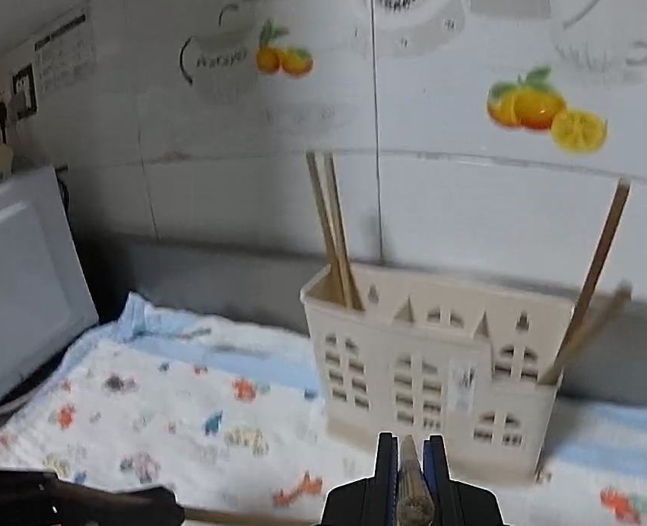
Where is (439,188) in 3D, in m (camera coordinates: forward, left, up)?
(0.407, -0.102, 0.068)

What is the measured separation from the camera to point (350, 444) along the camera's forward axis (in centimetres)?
39.2

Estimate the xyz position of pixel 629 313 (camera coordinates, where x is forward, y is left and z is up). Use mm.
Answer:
(336, -259, -37)

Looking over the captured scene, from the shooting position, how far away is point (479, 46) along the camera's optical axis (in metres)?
0.339

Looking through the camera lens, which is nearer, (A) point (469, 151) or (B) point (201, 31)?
(A) point (469, 151)

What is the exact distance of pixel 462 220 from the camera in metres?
0.408

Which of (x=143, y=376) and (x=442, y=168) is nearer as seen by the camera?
(x=442, y=168)

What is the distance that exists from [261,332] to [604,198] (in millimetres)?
376

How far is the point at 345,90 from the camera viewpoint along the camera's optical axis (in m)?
0.412

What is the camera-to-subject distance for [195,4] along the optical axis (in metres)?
0.446

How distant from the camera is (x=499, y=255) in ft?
1.325

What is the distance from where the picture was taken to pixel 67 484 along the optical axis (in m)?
0.195

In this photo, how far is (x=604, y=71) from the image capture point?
29.6 centimetres

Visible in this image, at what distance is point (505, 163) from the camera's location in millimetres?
368

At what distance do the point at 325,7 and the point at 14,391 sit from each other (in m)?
0.591

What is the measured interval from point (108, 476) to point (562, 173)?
0.492 metres

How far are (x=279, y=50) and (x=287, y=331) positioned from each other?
11.77 inches

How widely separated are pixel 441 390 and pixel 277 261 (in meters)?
0.245

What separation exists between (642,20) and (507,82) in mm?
126

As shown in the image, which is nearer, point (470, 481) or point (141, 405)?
point (470, 481)

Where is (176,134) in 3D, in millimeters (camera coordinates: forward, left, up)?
(532, 180, 157)

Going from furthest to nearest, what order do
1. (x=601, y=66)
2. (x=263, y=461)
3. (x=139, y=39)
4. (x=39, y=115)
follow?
1. (x=39, y=115)
2. (x=139, y=39)
3. (x=263, y=461)
4. (x=601, y=66)

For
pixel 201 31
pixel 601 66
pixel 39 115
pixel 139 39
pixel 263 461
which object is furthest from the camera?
pixel 39 115
